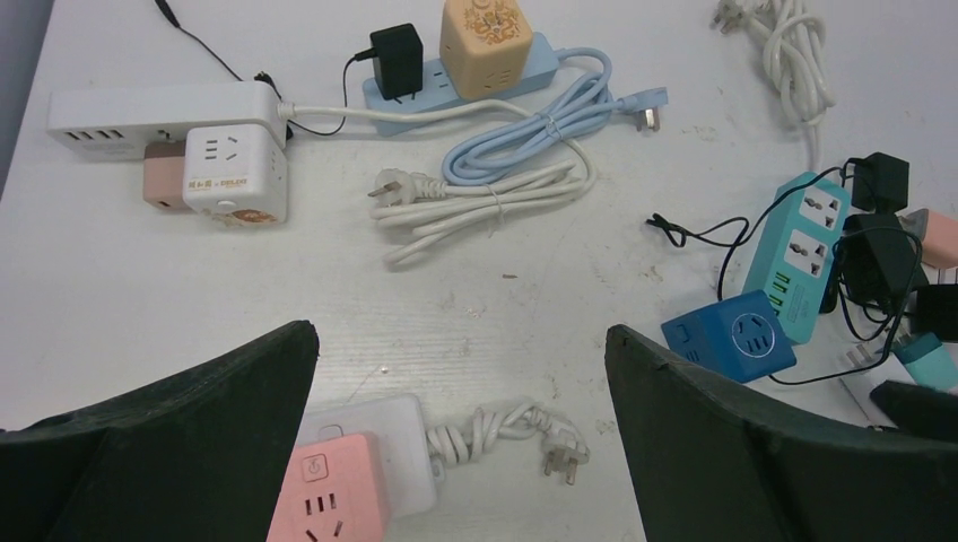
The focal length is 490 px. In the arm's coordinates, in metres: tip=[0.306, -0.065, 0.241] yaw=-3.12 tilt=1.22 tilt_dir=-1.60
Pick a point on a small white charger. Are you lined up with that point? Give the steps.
Small white charger: pixel (234, 168)
Going straight down, the gripper lands at: (428, 398)
Offset right in the picture ~ -0.143 m
Offset up in the picture ~ 0.145 m
Picture right, in the arm's axes = (cos(yaw), sin(yaw)) = (cos(-3.12), sin(-3.12)) = (-1.000, -0.022)
Picture up, in the arm's axes = (-sin(yaw), cos(yaw)) = (0.022, -1.000)
Move = offset right * picture right + offset up * picture up = -0.143 * (-1.000, -0.022) + 0.145 * (0.022, -1.000) = (0.146, -0.142) m
New position = tip + move = (0.306, -0.065) + (0.146, -0.142) = (0.452, -0.207) m
Distance to move = sqrt(0.146**2 + (-0.142)**2) = 0.204 m
Lined up (within 0.02 m)? 0.204 >= 0.02, so no
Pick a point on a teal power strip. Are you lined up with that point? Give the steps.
Teal power strip: pixel (793, 260)
Going straight down, the gripper lands at: (428, 398)
Offset right in the picture ~ 0.297 m
Offset up in the picture ~ 0.115 m
Picture right, in the arm's axes = (cos(yaw), sin(yaw)) = (cos(-3.12), sin(-3.12)) = (-1.000, -0.022)
Picture up, in the arm's axes = (-sin(yaw), cos(yaw)) = (0.022, -1.000)
Move = offset right * picture right + offset up * picture up = 0.297 * (-1.000, -0.022) + 0.115 * (0.022, -1.000) = (-0.294, -0.122) m
New position = tip + move = (0.306, -0.065) + (-0.294, -0.122) = (0.012, -0.187) m
Distance to move = sqrt((-0.294)**2 + (-0.122)**2) = 0.318 m
Lined up (within 0.02 m)? 0.318 >= 0.02, so no
